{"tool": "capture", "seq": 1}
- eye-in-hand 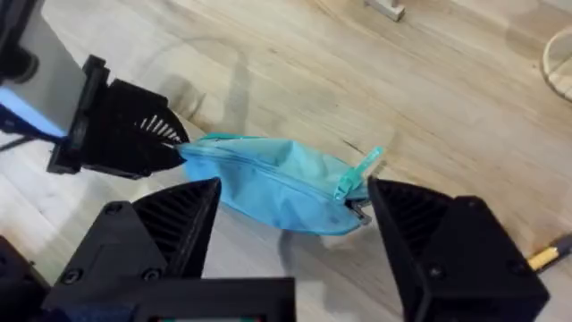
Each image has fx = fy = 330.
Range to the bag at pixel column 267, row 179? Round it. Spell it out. Thirty-five centimetres.
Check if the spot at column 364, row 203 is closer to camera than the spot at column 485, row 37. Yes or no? Yes.
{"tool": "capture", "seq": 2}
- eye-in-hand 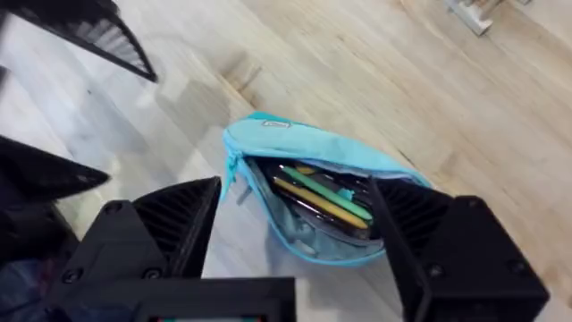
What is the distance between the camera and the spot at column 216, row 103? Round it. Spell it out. Forty-four centimetres.
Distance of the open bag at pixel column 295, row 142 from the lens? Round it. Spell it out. Thirty-three centimetres.
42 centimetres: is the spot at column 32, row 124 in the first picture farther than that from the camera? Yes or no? No.
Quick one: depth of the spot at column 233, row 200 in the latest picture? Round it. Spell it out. Forty-one centimetres.
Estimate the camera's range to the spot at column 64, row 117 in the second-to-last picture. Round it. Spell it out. Twenty-six centimetres.
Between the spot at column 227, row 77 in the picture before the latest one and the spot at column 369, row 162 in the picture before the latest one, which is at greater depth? The spot at column 227, row 77 in the picture before the latest one.
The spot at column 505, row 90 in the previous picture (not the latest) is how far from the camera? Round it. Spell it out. Thirty-eight centimetres.
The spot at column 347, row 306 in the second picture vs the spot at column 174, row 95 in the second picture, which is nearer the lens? The spot at column 347, row 306 in the second picture.
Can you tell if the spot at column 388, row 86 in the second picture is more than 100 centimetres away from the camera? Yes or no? No.
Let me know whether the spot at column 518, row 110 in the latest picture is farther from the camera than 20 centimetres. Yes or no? Yes.
